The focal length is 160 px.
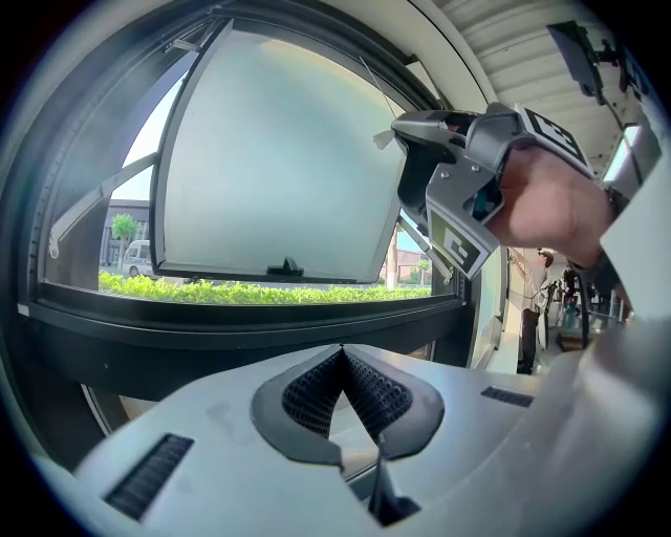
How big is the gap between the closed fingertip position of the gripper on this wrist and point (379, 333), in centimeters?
11.8

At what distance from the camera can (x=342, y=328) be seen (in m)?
0.17

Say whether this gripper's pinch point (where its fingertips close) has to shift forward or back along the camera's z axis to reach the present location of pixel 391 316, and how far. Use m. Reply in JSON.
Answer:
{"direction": "forward", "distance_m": 0.104}

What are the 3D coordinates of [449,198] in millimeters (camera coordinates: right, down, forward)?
(70, -44, 84)

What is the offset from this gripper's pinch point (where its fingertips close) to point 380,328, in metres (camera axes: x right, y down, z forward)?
(0.048, 0.030, 0.094)

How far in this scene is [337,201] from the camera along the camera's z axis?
1.649ft

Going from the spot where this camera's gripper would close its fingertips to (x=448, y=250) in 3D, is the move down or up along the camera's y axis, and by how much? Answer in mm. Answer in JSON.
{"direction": "up", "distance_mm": 68}

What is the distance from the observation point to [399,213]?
60.7cm

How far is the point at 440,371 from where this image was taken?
63 millimetres

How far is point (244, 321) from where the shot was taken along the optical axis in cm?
13.0

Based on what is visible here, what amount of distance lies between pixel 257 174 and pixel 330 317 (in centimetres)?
41.8

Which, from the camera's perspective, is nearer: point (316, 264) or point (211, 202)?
point (211, 202)

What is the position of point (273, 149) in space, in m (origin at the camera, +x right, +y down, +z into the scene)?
(-0.180, -0.326, 0.359)

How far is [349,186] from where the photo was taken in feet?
1.65

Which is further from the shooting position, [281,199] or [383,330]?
[281,199]

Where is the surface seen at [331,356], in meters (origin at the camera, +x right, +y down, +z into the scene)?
(-0.004, 0.057, 0.094)

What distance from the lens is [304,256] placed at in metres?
0.51

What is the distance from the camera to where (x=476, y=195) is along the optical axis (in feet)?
0.26

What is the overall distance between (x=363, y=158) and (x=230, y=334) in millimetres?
606

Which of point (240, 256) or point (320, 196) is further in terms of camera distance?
point (320, 196)

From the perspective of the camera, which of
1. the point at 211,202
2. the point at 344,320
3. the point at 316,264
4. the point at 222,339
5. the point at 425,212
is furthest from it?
the point at 316,264

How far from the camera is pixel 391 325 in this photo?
0.21 meters

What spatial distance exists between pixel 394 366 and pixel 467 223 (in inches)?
3.61

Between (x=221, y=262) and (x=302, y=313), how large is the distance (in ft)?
1.23

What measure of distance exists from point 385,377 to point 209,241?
19.20 inches

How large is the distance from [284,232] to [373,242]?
0.35 meters

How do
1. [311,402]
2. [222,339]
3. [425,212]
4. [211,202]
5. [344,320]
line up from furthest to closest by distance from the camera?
[211,202] > [344,320] > [425,212] > [222,339] > [311,402]
